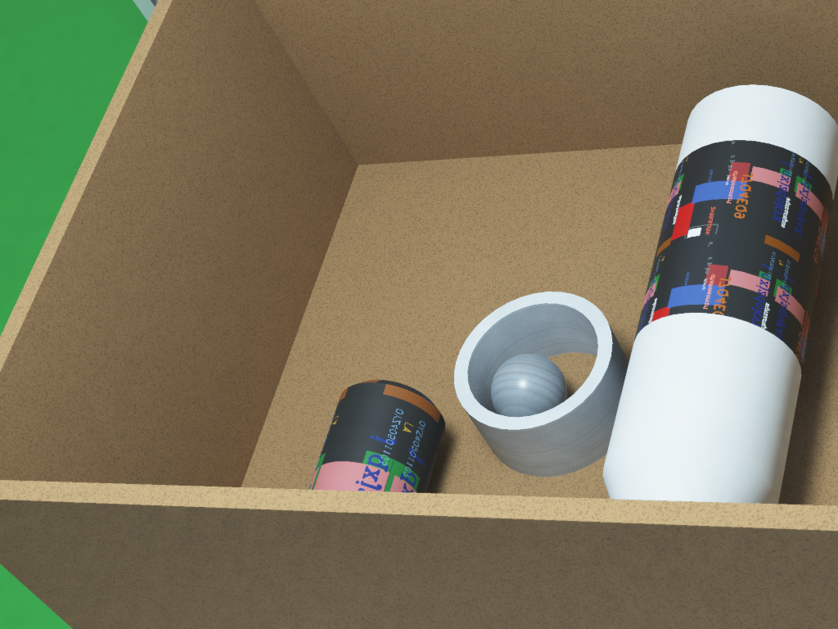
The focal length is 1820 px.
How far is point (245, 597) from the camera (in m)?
0.86
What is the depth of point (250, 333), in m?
1.10
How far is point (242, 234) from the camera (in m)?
1.09
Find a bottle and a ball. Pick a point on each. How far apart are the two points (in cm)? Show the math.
Bottle: at (728, 303), depth: about 91.7 cm
Ball: at (528, 386), depth: about 99.6 cm
Gap across the image: about 10.6 cm
Depth gap = 99.6 - 91.7 = 7.9 cm
Straight-line distance = sqrt(gap across the image^2 + depth gap^2) = sqrt(10.6^2 + 7.9^2) = 13.2 cm
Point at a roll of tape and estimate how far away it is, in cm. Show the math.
Location: (565, 424)
Opposite edges: (501, 306), (593, 463)
Span in the image = sqrt((593 - 501)^2 + (463 - 306)^2) = 182 px
Real span: about 10.3 cm
Distance = focal length * real span / span in the image = 1820 * 10.3 / 182 = 103.0 cm
